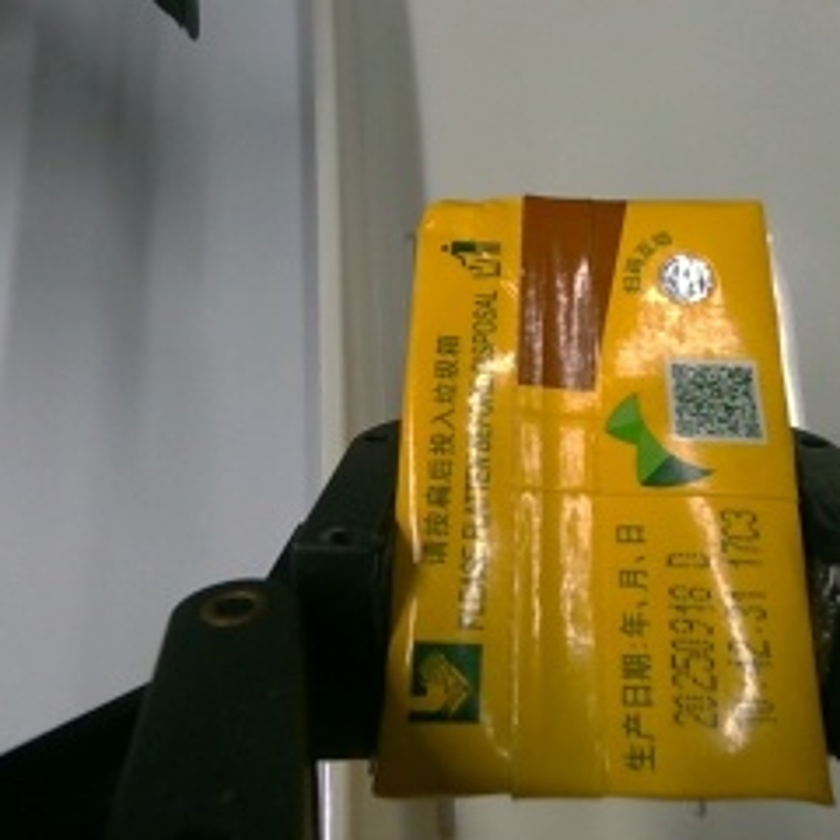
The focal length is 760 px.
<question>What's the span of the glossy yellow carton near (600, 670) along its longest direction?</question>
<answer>6.3 cm</answer>
